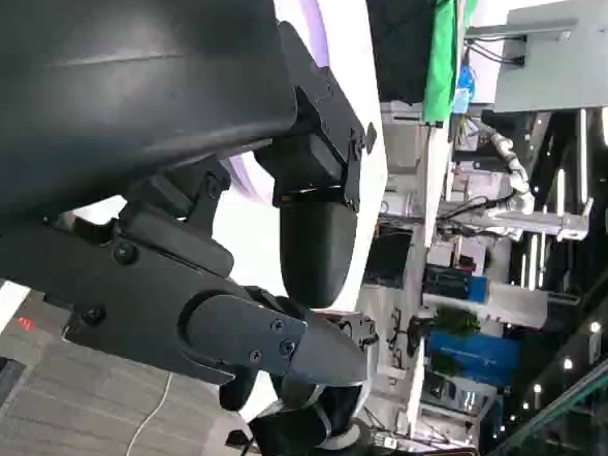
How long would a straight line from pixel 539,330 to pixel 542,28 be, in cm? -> About 401.0 centimetres.
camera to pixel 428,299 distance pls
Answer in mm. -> 4872 millimetres or so.
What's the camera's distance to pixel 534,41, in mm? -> Its depth is about 1405 millimetres.
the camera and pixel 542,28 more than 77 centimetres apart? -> yes
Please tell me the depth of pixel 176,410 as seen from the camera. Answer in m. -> 1.567 metres or so.
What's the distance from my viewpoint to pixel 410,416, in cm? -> Roughly 237.2 centimetres.
